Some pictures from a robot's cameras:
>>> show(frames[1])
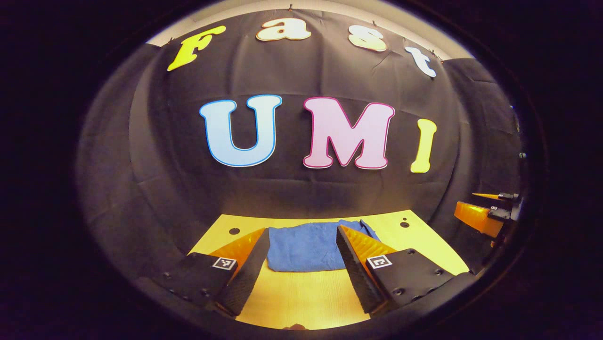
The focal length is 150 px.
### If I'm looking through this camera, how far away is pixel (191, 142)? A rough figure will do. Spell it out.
Twenty inches

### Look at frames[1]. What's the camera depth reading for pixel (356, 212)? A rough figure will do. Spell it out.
Twenty-eight inches

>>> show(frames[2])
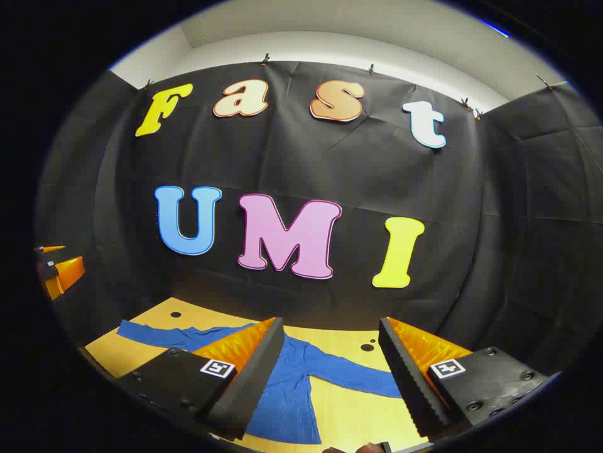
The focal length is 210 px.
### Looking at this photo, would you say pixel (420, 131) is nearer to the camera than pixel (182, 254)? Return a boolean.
True

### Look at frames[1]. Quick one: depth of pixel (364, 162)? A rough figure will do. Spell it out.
Twenty-three inches

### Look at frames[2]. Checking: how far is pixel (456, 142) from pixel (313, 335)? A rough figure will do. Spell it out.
Forty-four inches

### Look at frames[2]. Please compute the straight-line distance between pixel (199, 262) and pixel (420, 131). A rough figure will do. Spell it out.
Forty-two inches

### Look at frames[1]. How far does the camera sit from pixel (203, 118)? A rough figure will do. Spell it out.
Nineteen inches

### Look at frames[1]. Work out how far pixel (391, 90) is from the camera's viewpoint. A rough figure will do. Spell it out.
Seventeen inches

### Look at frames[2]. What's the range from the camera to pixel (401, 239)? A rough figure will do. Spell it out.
Twenty-six inches

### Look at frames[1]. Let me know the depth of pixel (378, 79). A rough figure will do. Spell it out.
Seventeen inches

